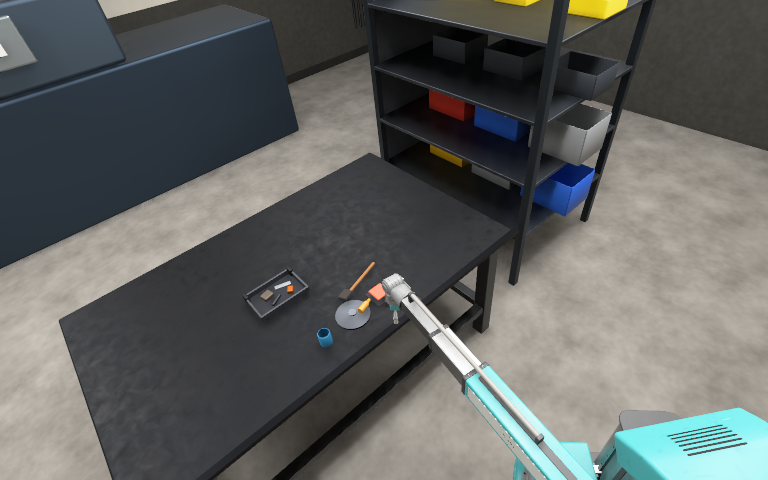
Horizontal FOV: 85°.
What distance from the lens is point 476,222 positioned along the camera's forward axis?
2281mm

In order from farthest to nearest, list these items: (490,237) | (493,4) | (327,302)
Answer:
(493,4) → (490,237) → (327,302)

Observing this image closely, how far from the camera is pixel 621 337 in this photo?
2662 millimetres

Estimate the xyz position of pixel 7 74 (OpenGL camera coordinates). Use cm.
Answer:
(-284.1, 124.9, -317.6)

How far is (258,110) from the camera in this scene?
4592 millimetres

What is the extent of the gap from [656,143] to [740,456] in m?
4.390

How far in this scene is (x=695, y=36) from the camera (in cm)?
389.8

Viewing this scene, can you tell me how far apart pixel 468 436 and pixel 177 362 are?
154.4cm

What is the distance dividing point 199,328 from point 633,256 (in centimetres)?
297.9

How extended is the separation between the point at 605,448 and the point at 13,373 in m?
3.620

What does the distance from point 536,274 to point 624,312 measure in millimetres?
608

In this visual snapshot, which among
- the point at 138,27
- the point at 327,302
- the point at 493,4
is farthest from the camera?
the point at 138,27

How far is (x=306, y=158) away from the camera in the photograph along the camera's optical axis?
459.4 cm

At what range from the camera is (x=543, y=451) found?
1102mm

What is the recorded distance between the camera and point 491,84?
101.65 inches

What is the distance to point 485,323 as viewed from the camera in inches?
107.27

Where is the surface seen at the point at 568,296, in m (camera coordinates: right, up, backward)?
(1.285, -0.393, -2.931)

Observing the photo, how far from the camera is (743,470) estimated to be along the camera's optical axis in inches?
22.87

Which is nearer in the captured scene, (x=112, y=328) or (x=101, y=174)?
(x=112, y=328)

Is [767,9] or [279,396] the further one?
[767,9]

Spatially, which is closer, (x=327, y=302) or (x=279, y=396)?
(x=279, y=396)

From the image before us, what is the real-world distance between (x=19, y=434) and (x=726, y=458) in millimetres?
3460

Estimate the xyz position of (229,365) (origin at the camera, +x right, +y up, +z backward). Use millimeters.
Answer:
(-651, -529, -1773)
